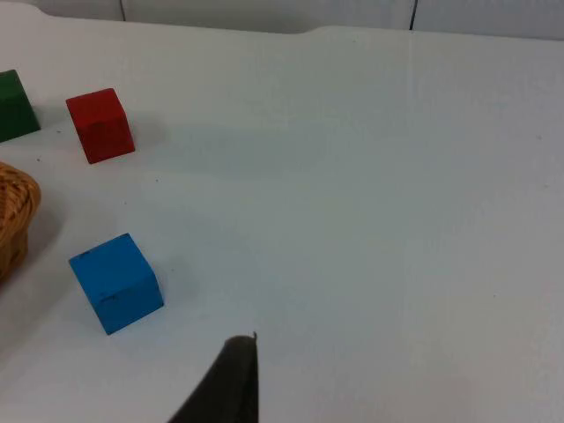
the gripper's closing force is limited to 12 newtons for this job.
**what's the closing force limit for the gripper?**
the closing force limit is 12 newtons.

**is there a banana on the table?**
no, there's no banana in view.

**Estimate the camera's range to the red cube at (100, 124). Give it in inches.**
21

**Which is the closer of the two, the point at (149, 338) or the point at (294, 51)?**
point at (149, 338)

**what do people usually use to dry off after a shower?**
a towel

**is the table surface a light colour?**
yes, the table is a pale, whitish colour.

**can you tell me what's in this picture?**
a pale tabletop with a green, a red and a blue block on the left, part of a brown basket at the left edge, and a dark gripper tip at the bottom.

